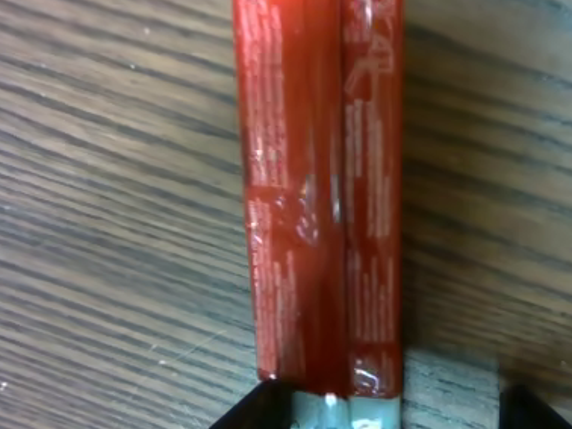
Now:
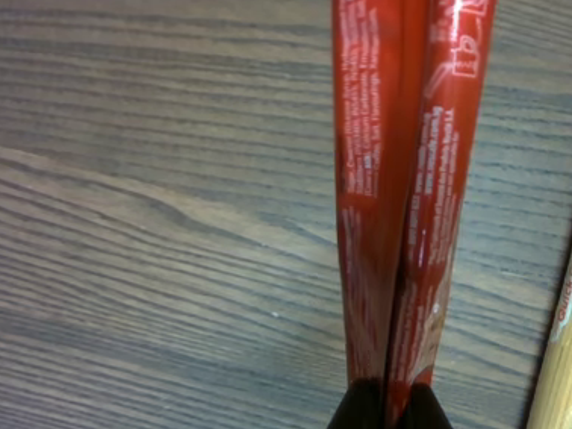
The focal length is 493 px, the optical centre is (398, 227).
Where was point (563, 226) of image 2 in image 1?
out of view
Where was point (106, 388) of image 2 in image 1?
[48, 317]
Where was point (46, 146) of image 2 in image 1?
out of view
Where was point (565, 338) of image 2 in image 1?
out of view
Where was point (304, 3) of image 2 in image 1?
out of view
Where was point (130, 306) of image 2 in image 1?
[58, 154]
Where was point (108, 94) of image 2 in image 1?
out of view
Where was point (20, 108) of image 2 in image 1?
out of view
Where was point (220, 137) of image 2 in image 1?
out of view
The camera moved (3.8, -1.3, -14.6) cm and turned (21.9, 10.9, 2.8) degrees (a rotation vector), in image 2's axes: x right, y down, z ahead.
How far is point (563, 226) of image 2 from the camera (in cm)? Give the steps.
Match in image 1: out of view, so can't triangulate
Depth ≈ 24.8 cm
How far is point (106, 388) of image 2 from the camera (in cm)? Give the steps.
Match in image 1: (48, 317)
Lens distortion: small
Corrected for the turn = (48, 317) rotated by (-21.9, -10.9, -2.8) degrees = (-200, 613)
Shift in x = -200 - 106 = -306 px
Pixels from centre = -200 - 398 = -598 px
Depth = (focal length · move right - pixels from centre · move ahead) / shift = (493 · 3.8 - (-598) · (-14.6)) / (-306) = (1873.4 - 8730.8) / (-306) = -6857.4 / (-306) = 22.4 cm
